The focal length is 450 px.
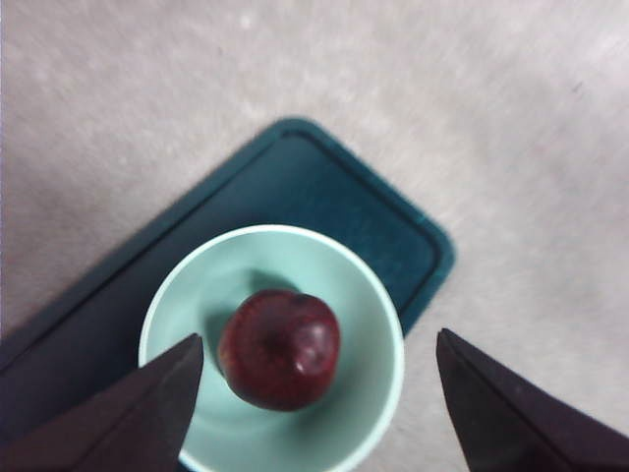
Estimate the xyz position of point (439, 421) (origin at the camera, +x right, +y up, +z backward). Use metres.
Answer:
(0.072, -0.114, -0.275)

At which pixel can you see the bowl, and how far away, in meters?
(373, 294), 0.238 meters

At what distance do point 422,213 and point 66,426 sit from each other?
275mm

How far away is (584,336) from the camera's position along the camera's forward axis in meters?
0.322

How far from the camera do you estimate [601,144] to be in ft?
1.331

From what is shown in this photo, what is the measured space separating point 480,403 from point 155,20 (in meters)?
0.363

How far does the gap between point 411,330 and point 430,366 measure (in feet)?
0.082

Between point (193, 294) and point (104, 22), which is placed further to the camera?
point (104, 22)

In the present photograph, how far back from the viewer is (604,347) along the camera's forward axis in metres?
0.322

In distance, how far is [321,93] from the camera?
356 mm

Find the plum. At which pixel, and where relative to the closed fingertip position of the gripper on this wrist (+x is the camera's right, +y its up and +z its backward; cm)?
(279, 349), offset (-2.1, -2.3, -8.3)

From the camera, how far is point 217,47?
0.351 metres

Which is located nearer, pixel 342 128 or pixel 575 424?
pixel 575 424

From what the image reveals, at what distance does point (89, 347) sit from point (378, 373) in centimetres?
15.7

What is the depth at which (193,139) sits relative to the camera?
314 mm

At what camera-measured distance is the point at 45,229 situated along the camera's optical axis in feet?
0.876

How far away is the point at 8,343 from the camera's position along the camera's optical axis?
0.767ft

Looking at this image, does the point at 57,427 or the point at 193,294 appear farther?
the point at 193,294

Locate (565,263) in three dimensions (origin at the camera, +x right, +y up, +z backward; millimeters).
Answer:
(186, -20, -344)
